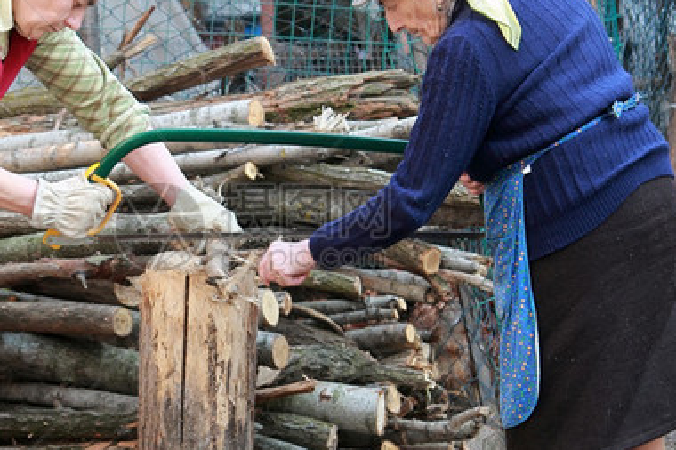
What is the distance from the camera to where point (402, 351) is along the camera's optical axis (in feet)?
16.3

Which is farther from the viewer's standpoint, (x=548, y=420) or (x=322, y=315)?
(x=322, y=315)

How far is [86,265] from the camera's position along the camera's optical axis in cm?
441

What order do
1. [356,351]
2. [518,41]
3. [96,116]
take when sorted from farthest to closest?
[356,351] → [96,116] → [518,41]

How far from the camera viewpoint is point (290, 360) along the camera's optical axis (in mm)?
4502

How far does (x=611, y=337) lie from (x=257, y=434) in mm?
1255

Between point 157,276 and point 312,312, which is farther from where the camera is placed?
point 312,312

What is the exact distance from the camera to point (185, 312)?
3.70 meters

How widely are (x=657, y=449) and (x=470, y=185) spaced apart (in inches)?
31.8

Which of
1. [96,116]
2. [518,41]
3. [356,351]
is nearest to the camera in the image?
[518,41]

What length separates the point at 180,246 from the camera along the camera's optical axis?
3865 millimetres

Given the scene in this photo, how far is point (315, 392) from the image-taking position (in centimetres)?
442

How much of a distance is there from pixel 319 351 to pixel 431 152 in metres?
1.40

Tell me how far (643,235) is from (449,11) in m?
0.70

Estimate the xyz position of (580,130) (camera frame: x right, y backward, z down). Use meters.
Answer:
(0.56, -3.42, -0.22)

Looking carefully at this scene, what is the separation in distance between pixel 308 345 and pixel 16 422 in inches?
37.1

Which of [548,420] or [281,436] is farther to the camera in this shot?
[281,436]

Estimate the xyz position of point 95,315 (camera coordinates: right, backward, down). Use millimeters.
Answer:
(-729, -4319, 272)

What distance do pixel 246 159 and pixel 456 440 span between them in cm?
116

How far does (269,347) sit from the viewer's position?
4225mm

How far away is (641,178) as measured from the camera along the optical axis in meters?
3.50

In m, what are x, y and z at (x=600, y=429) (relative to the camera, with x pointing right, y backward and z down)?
(0.62, -3.46, 0.48)

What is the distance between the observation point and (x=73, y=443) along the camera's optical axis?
4.34 metres
